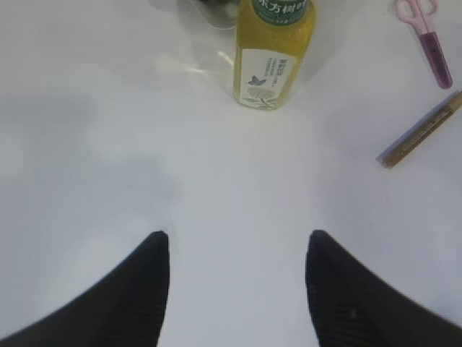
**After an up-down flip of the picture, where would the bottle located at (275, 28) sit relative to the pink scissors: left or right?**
Left

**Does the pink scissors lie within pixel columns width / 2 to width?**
Yes

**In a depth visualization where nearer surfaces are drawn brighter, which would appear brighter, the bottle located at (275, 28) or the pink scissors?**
The bottle

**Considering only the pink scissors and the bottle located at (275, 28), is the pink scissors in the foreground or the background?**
The background

